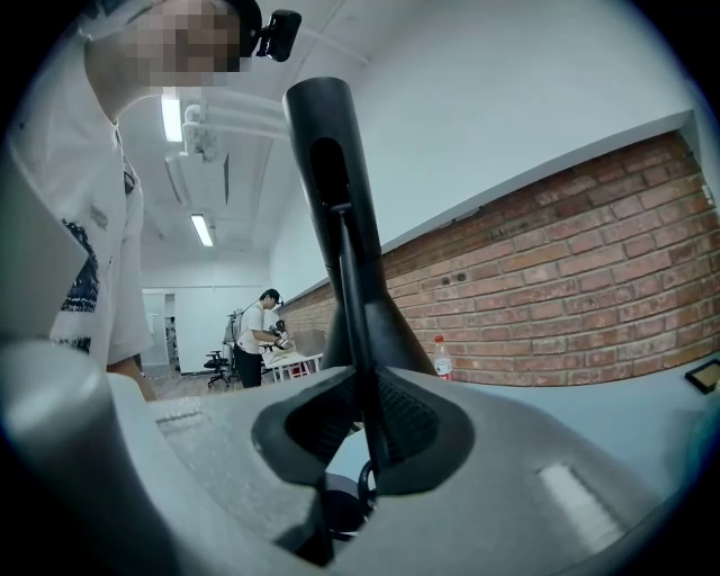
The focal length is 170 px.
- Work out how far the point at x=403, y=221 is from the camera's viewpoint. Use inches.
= 27.1
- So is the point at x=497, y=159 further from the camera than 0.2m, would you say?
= Yes
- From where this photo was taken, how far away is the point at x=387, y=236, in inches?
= 30.3
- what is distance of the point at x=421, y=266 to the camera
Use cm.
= 77.7
